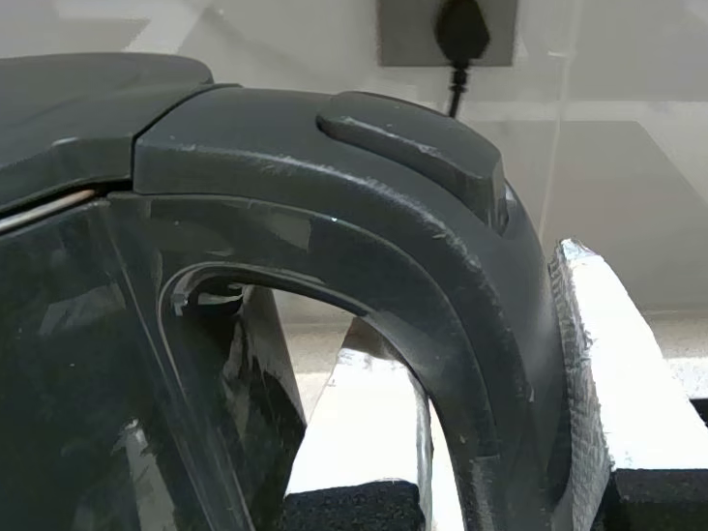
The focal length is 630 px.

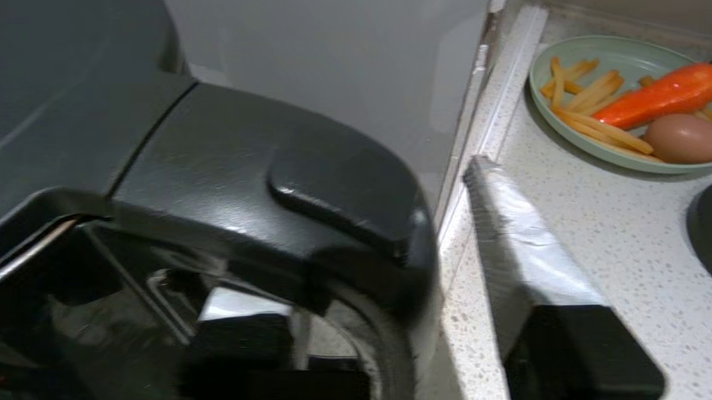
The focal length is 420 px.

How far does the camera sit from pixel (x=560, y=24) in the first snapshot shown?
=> 39.3 cm
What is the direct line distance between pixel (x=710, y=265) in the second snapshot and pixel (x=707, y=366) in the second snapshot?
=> 7.8 cm
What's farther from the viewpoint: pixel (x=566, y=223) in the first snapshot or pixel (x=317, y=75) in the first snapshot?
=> pixel (x=566, y=223) in the first snapshot
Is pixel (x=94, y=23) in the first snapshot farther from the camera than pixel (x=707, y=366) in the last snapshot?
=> yes
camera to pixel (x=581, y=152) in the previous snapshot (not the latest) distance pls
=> 44.0 cm
